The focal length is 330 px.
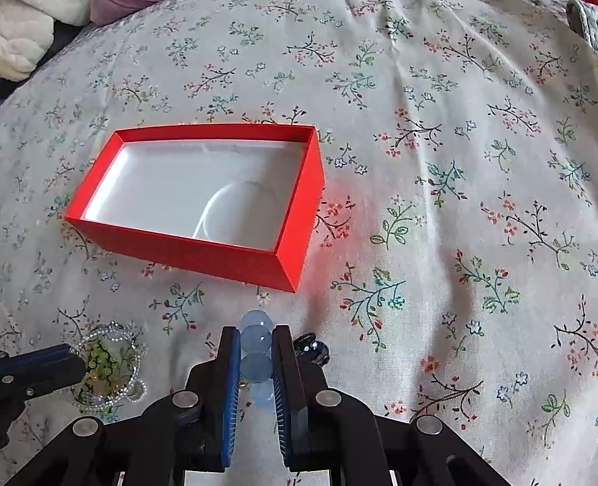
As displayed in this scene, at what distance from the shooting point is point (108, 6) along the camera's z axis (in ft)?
1.48

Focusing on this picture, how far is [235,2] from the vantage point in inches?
13.89

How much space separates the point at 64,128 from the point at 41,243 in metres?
0.19

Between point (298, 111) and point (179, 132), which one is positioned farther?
point (298, 111)

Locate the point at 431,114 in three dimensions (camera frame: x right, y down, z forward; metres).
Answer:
(0.117, -0.109, 0.251)

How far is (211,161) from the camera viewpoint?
22.2 centimetres

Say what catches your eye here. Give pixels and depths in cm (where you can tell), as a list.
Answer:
- blue bead bracelet [256,342]
- floral sheet [495,177]: 21.8 cm

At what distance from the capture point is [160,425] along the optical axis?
60 mm

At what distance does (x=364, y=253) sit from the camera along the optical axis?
20.8cm

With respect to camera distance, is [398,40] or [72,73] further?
[72,73]

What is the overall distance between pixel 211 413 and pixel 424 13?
15.90 inches

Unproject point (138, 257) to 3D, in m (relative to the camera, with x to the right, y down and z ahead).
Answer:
(-0.127, 0.011, 0.239)

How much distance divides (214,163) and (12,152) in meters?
0.47

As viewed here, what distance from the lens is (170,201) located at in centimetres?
21.5

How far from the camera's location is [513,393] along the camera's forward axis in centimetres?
14.7

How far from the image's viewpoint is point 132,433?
0.199 ft

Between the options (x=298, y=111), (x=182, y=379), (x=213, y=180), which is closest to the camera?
(x=182, y=379)
